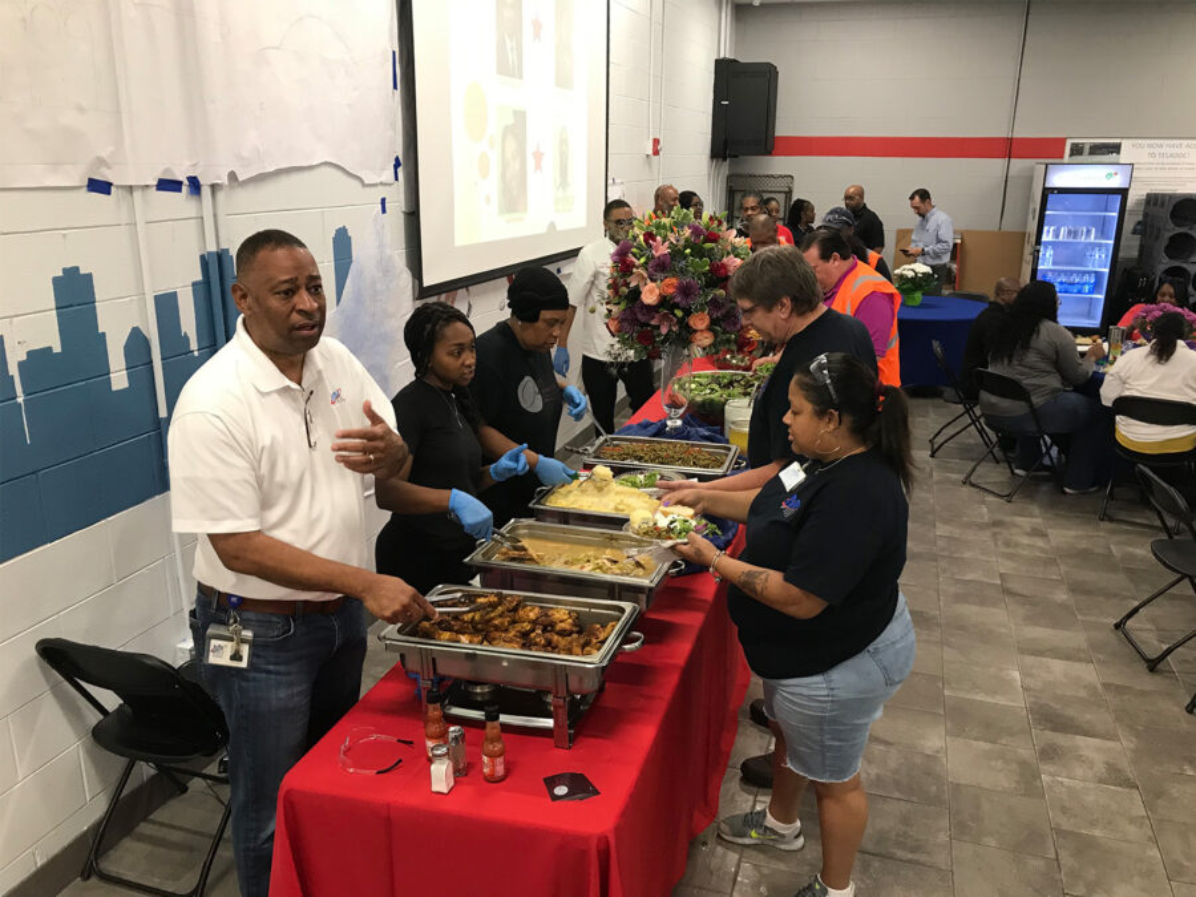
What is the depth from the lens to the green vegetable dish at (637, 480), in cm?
286.9
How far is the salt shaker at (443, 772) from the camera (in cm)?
162.6
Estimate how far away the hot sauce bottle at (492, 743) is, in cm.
164.7
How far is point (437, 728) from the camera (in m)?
1.692
